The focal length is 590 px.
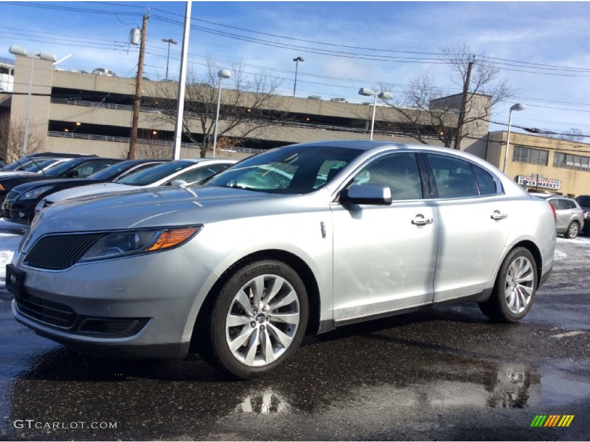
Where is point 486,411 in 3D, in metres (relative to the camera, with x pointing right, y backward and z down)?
(1.18, -3.62, 1.17)

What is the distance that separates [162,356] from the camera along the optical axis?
3516 mm

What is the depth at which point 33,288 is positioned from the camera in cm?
364

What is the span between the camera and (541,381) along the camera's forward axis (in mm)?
4266

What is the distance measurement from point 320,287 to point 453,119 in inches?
1628

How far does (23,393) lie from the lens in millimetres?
3410

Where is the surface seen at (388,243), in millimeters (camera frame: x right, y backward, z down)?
(713, -4492, 170)

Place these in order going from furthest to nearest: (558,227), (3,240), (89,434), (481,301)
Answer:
(558,227) → (3,240) → (481,301) → (89,434)

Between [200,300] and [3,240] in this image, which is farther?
[3,240]

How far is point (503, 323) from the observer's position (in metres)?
5.95

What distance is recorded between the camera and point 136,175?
30.4ft

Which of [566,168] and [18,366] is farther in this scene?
[566,168]

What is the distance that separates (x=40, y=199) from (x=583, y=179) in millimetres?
61693

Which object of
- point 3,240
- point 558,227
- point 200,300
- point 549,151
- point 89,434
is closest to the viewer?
point 89,434

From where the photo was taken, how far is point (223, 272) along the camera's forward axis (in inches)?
142

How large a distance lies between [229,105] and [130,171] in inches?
1363

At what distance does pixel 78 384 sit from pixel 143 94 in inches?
1816

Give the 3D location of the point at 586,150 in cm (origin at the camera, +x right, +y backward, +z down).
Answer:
(3011, -6050, -728)

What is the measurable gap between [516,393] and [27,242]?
11.3 feet

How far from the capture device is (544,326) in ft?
19.8

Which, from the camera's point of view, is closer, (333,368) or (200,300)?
(200,300)

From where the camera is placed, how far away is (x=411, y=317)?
6059mm

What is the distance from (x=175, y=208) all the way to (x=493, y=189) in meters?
3.35
